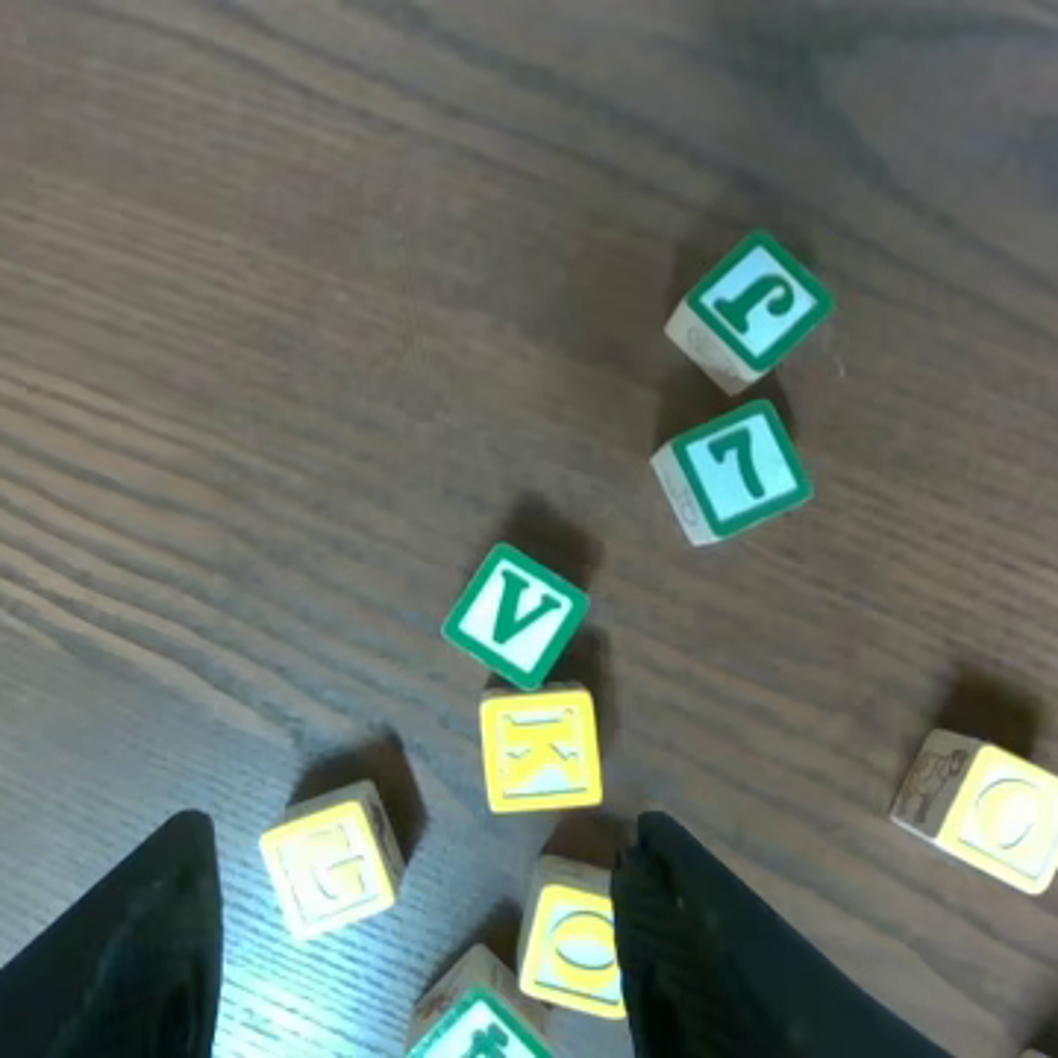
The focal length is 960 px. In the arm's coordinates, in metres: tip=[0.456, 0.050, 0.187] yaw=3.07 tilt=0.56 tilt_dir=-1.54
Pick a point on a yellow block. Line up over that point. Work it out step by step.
Yellow block: at (536, 724)
Going straight down, the gripper lands at: (445, 707)
Offset right in the picture ≈ 0.025 m
Offset up in the picture ≈ -0.001 m
Picture right, in the arm's axes = (cos(yaw), sin(yaw)) = (cos(3.07), sin(3.07)) = (-0.997, 0.072)
Picture up, in the arm's axes = (-sin(yaw), cos(yaw)) = (-0.072, -0.997)
Move = offset right × picture right + offset up × picture up = 0.025 × (-0.997, 0.072) + (-0.001) × (-0.072, -0.997) = (-0.025, 0.003) m
Target = tip + move = (0.456, 0.050) + (-0.025, 0.003) = (0.431, 0.053) m
Length of the move = √((-0.025)² + 0.003²) = 0.025 m
Lined up before the move (within 0.02 m)? 0.025 ≥ 0.02, so no
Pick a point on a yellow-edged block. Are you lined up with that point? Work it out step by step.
Yellow-edged block: at (333, 856)
Going straight down, the gripper lands at: (445, 707)
Offset right in the picture ≈ -0.029 m
Offset up in the picture ≈ -0.037 m
Picture right, in the arm's axes = (cos(yaw), sin(yaw)) = (cos(3.07), sin(3.07)) = (-0.997, 0.072)
Picture up, in the arm's axes = (-sin(yaw), cos(yaw)) = (-0.072, -0.997)
Move = offset right × picture right + offset up × picture up = -0.029 × (-0.997, 0.072) + (-0.037) × (-0.072, -0.997) = (0.032, 0.035) m
Target = tip + move = (0.456, 0.050) + (0.032, 0.035) = (0.488, 0.085) m
Length of the move = √(0.032² + 0.035²) = 0.047 m
Lined up (within 0.02 m)? 0.047 ≥ 0.02, so no
